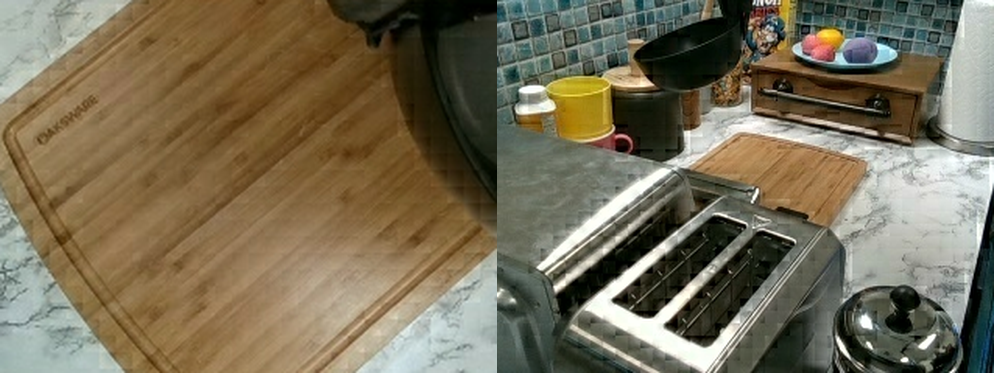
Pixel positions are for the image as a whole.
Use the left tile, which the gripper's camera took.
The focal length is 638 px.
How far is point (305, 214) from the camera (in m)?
0.428
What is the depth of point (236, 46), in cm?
45.5
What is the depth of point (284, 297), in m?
0.419
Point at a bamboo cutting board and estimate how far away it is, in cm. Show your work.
Pixel: (228, 185)
Endpoints: (106, 25), (368, 357)
Span in the image = √((368 - 106)² + (357 - 25)²) = 423 px
Real span ≈ 29.7 cm
Depth = focal length · real span / span in the image = 638 · 29.7 / 423 = 44.8 cm
